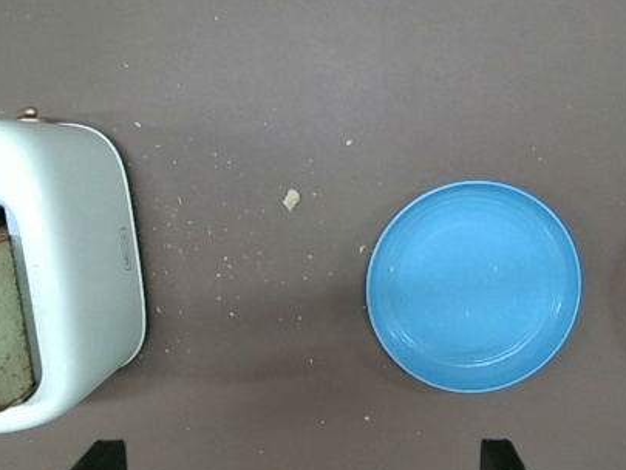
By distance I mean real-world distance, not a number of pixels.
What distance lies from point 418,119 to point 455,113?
3.5 centimetres

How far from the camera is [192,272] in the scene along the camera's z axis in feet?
1.888

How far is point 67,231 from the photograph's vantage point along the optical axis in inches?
17.00

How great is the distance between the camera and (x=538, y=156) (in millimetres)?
546

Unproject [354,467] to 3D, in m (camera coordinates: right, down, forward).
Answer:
(0.042, 0.229, 0.592)

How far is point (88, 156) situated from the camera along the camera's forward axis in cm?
49.1

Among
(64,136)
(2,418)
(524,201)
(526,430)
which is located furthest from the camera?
(526,430)

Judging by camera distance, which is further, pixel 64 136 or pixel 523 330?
pixel 523 330

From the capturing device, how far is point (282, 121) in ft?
1.816

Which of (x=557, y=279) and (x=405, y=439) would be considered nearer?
(x=557, y=279)

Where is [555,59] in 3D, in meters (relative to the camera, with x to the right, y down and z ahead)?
(0.223, -0.161, 0.534)

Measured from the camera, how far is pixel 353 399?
0.583 metres

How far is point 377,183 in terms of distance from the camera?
1.826 ft

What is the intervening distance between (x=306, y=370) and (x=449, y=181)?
0.741 feet

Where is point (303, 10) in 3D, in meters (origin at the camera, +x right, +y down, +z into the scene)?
(-0.008, -0.204, 0.540)

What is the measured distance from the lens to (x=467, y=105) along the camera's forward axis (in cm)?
54.3

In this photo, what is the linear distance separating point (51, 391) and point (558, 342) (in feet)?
1.400

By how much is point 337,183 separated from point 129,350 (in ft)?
0.789

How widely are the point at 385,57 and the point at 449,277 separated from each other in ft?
0.694

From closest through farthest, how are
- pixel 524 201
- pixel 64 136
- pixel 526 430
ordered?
1. pixel 64 136
2. pixel 524 201
3. pixel 526 430

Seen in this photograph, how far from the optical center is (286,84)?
0.549 metres

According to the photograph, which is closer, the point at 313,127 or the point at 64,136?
the point at 64,136

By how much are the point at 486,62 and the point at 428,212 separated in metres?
0.147
